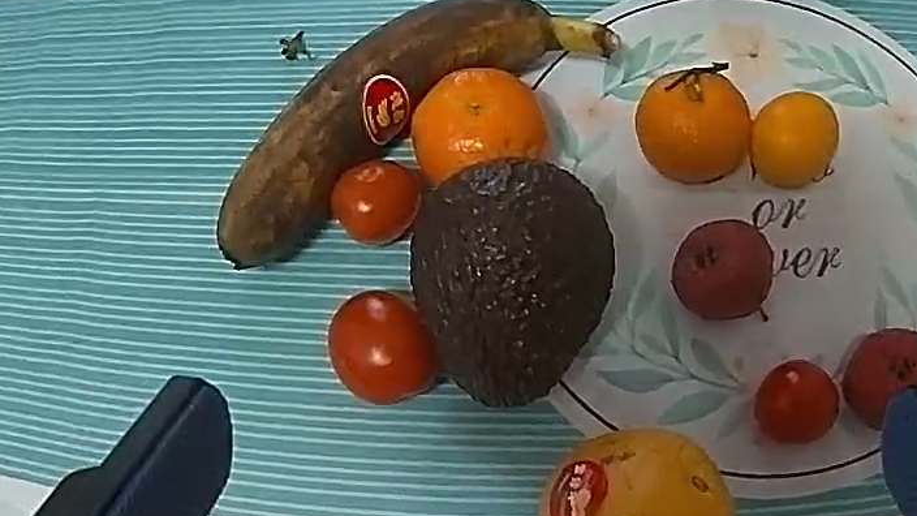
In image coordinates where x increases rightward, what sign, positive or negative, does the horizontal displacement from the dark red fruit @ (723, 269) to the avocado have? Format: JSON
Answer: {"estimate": "negative"}
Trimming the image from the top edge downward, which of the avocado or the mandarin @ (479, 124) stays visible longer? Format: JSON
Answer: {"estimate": "the avocado"}
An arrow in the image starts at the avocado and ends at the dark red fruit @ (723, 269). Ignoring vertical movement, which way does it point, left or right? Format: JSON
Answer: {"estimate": "right"}
